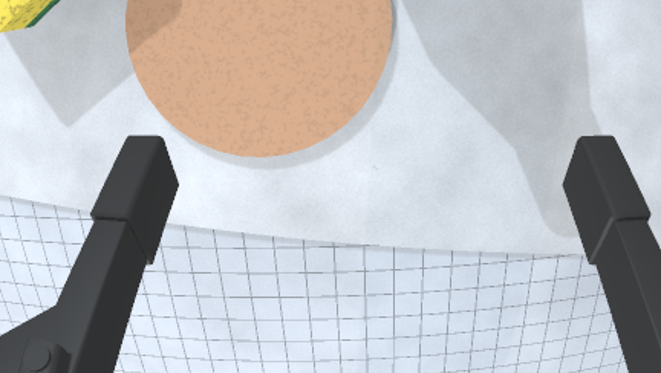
> How far away from the viewer does the coaster @ <259, 22> sit in m? Just the number.
0.179
> Distance from camera: which is greater, the spot at <424, 193> or the spot at <468, 349>?
spot at <468, 349>
> Measure how far the coaster @ <259, 22> and the spot at <415, 309> are from each other. Use m. Just the number.
0.141
